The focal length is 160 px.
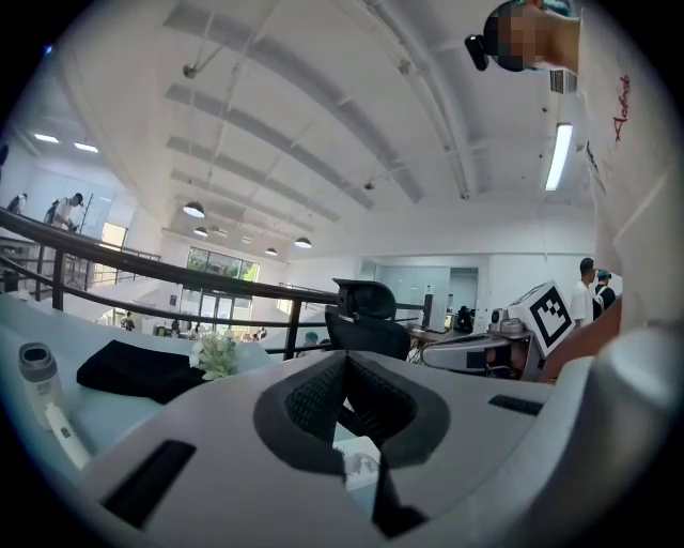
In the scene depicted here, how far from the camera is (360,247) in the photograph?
461.2 centimetres

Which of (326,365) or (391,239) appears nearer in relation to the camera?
(326,365)

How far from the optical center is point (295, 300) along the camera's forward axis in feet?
3.353

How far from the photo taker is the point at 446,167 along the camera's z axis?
248.6 cm

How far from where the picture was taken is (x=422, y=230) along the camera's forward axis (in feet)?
11.655

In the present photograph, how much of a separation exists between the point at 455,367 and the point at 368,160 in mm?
3670

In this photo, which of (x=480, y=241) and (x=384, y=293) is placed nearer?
(x=384, y=293)

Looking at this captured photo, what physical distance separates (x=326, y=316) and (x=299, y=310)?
0.251 metres

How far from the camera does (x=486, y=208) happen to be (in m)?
2.641

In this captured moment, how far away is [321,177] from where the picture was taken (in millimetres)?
3487

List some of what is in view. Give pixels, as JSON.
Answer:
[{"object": "strip", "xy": [358, 463]}, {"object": "dryer", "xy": [47, 405]}]

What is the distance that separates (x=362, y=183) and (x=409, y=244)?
74.41 inches

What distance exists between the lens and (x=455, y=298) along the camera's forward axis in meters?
4.317

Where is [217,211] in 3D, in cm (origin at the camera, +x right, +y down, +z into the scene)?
(-438.7, -203.4, 449.6)

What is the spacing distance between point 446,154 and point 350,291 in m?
2.808

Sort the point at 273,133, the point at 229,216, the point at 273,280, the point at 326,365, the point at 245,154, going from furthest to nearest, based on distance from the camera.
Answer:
the point at 273,280 > the point at 229,216 > the point at 245,154 > the point at 273,133 > the point at 326,365

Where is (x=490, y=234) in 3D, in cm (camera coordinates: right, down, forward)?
(288.2, -71.4, 254.7)

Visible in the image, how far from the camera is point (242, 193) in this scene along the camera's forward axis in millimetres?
4261
